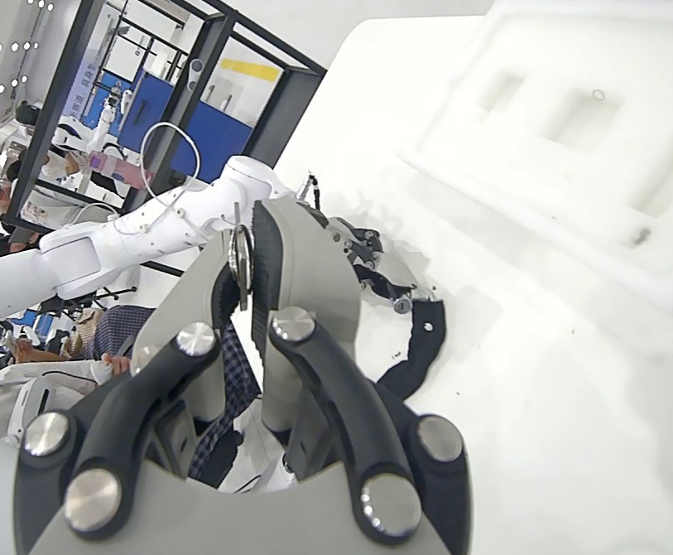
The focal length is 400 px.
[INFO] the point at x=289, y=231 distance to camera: 10.6 centimeters
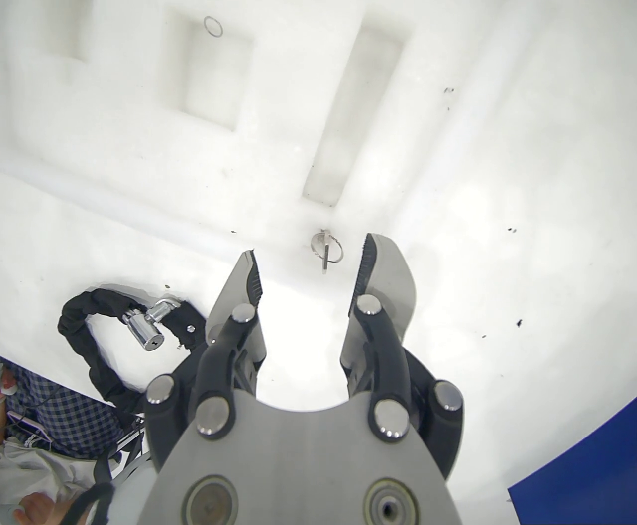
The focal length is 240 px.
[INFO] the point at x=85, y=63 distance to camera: 12.8 centimeters
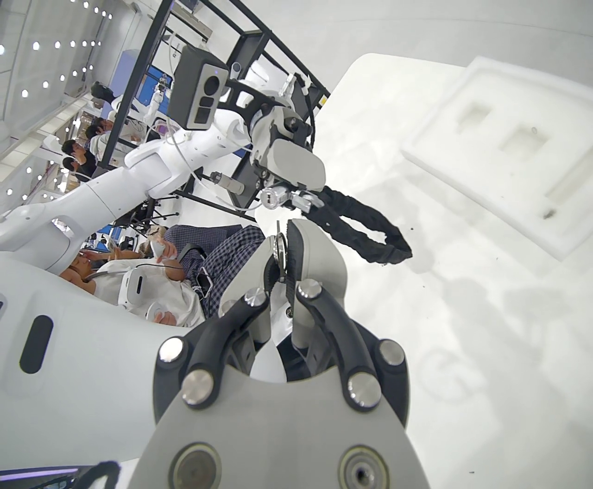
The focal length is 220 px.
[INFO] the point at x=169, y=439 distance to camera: 4.7 centimeters
